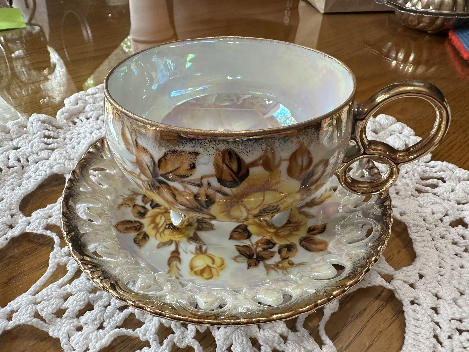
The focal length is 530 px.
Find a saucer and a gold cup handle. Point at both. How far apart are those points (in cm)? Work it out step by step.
Saucer: pixel (219, 248), depth ≈ 20.6 cm
Gold cup handle: pixel (385, 148), depth ≈ 20.6 cm
Gap across the image ≈ 7.5 cm
Depth gap = 20.6 - 20.6 = 0.0 cm
Straight-line distance = sqrt(gap across the image^2 + depth gap^2) = sqrt(7.5^2 + 0.0^2) = 7.5 cm
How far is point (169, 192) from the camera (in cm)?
18.7
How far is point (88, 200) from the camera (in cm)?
21.8
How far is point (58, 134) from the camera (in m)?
0.269
